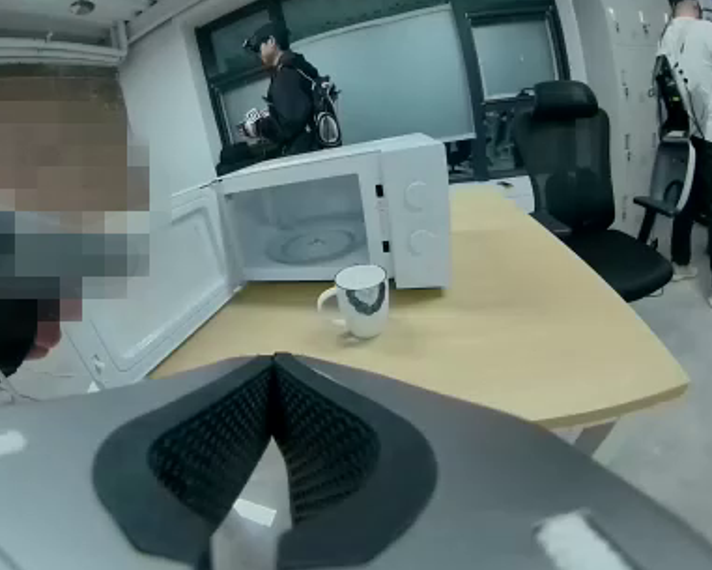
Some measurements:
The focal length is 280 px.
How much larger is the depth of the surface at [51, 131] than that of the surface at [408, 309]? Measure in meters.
0.936
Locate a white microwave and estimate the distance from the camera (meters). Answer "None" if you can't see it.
[331, 217], 0.778 m
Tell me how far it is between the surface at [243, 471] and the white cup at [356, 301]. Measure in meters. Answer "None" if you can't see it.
0.313
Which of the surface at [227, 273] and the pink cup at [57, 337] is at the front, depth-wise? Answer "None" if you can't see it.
None
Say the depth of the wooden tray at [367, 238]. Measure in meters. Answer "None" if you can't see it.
None
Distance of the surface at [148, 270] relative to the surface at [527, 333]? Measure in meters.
0.568
